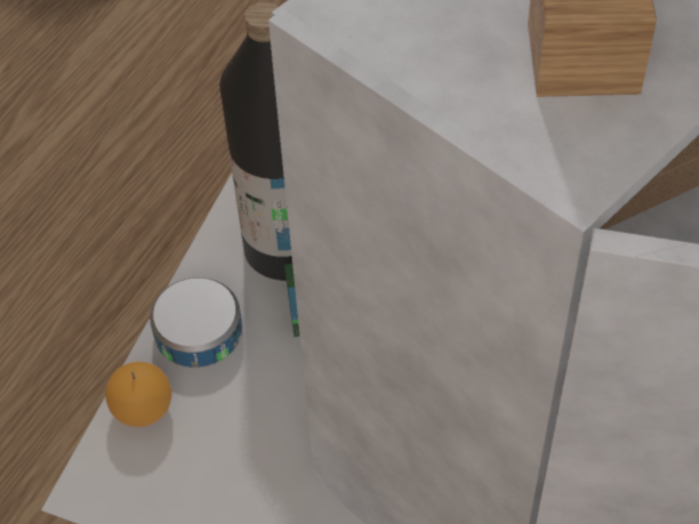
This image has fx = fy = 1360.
line length the surface at (166, 352) to the cube located at (591, 37): 0.68 m
the can located at (197, 322) observed depth: 1.26 m
3D distance between the surface at (128, 417) and the can located at (197, 322): 0.11 m
measured distance the surface at (584, 140) to the surface at (147, 411): 0.62 m
the cube located at (591, 37) camera range: 0.68 m
